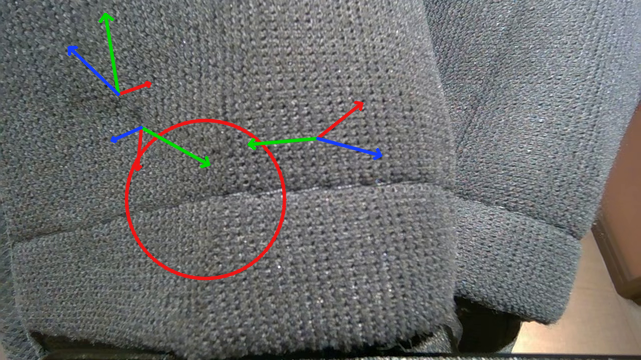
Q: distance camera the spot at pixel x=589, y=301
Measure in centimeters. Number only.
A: 73.0
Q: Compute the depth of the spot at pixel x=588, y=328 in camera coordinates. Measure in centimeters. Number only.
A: 69.4
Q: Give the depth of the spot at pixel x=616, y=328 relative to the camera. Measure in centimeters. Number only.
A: 69.6
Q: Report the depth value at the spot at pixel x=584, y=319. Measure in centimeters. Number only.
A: 70.5
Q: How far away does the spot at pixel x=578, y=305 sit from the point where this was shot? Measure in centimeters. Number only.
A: 72.3
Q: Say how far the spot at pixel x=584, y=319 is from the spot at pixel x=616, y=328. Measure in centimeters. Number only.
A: 6.4
